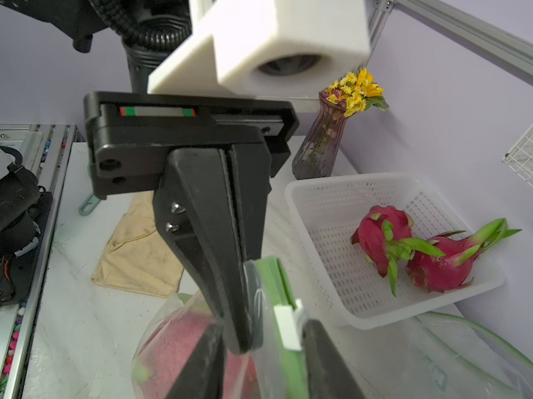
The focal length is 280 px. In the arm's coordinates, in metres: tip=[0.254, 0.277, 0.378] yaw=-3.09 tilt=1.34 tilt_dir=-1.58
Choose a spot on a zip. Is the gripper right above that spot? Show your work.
Zip: pixel (275, 279)
Where the gripper would land: (262, 338)
Offset right in the image ≈ 0.003 m
Offset up in the image ≈ 0.016 m
Image right, in the arm's axes = (cos(yaw), sin(yaw)) = (cos(-3.09), sin(-3.09)) = (-0.999, -0.052)
Image up, in the arm's axes = (-sin(yaw), cos(yaw)) = (0.052, -0.999)
Move = offset right × image right + offset up × image up = 0.003 × (-0.999, -0.052) + 0.016 × (0.052, -0.999) = (-0.002, -0.016) m
New position = tip + move = (0.254, 0.277) + (-0.002, -0.016) = (0.252, 0.261) m
Length of the move = √((-0.002)² + (-0.016)²) = 0.016 m
Lined up (within 0.02 m)? 0.016 < 0.02, so yes
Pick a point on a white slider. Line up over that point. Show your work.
White slider: pixel (286, 325)
Where the gripper would land: (262, 338)
Offset right in the image ≈ 0.006 m
Offset up in the image ≈ 0.002 m
Image right, in the arm's axes = (cos(yaw), sin(yaw)) = (cos(-3.09), sin(-3.09)) = (-0.999, -0.052)
Image up, in the arm's axes = (-sin(yaw), cos(yaw)) = (0.052, -0.999)
Move = offset right × image right + offset up × image up = 0.006 × (-0.999, -0.052) + 0.002 × (0.052, -0.999) = (-0.006, -0.002) m
New position = tip + move = (0.254, 0.277) + (-0.006, -0.002) = (0.248, 0.275) m
Length of the move = √((-0.006)² + (-0.002)²) = 0.006 m
Lined up to begin with (within 0.02 m)? 0.006 < 0.02, so yes
